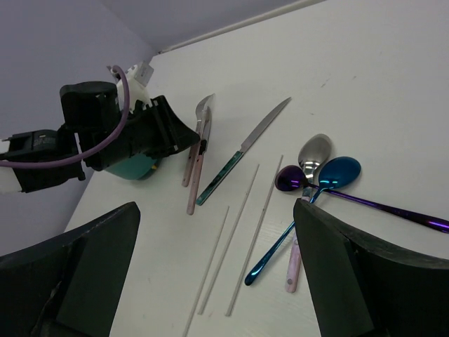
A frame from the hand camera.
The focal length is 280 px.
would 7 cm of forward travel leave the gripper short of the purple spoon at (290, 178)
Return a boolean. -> True
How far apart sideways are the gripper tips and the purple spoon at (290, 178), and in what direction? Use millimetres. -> Right 90 mm
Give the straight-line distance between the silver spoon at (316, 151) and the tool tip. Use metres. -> ~0.241 m
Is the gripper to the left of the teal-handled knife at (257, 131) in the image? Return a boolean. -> True
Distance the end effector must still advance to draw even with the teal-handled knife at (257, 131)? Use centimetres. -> ~25.8 cm
